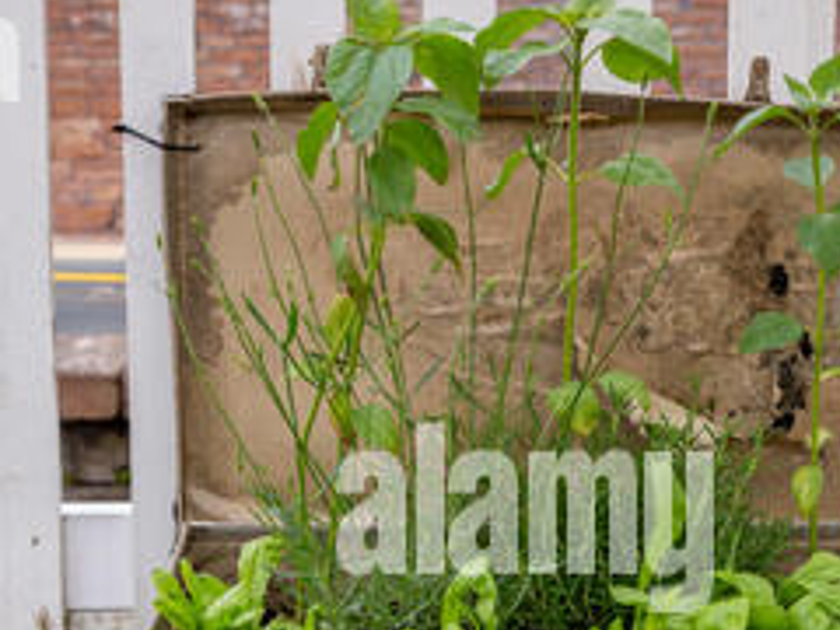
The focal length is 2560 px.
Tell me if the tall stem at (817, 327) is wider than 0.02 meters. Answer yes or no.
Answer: no
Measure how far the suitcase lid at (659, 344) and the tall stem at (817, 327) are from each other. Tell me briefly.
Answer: About 0.19 meters apart.
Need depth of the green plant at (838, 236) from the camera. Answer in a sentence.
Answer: The depth is 1.85 meters.
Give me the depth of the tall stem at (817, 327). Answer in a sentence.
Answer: It's roughly 1.95 meters from the lens.
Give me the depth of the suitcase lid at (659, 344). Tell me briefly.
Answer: 2.10 meters or so.
